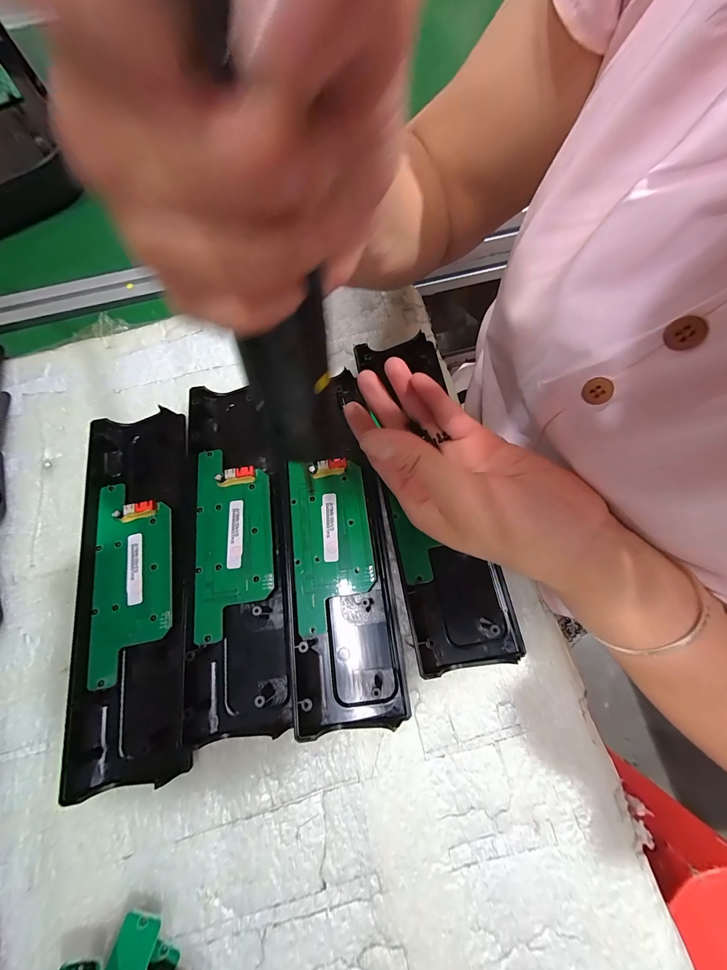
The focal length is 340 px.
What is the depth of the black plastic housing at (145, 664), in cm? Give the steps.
Edges: (125, 423), (125, 787)
Physical span ≈ 25.6 cm
Span in pixels = 787 − 423 = 364 px
Depth = focal length × physical span ÷ span in pixels = 340 × 25.6 ÷ 364 = 23.9 cm
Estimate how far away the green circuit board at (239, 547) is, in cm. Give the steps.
Edges: (219, 449), (214, 643)
Physical span ≈ 13.9 cm
Span in pixels = √((219 − 214)² + (643 − 449)²) = 194 px
Depth = focal length × physical span ÷ span in pixels = 340 × 13.9 ÷ 194 = 24.4 cm
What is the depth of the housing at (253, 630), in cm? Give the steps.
Edges: (239, 390), (239, 738)
Physical span ≈ 25.1 cm
Span in pixels = 738 − 390 = 348 px
Depth = focal length × physical span ÷ span in pixels = 340 × 25.1 ÷ 348 = 24.5 cm
